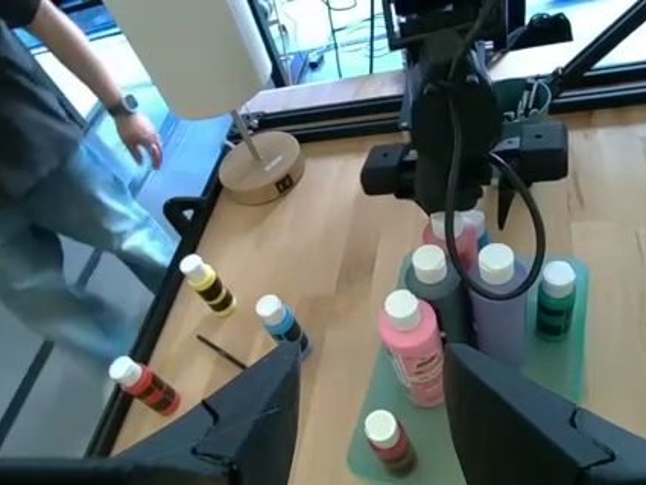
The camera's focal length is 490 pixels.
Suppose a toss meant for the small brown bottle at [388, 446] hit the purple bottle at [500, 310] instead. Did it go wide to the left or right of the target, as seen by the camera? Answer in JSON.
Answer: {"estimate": "right"}
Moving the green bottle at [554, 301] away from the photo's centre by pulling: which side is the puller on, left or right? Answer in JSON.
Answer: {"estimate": "right"}
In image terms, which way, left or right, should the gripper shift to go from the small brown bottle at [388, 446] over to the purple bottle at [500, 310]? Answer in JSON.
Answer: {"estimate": "right"}
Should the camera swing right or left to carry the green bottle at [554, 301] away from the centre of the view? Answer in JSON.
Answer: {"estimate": "left"}
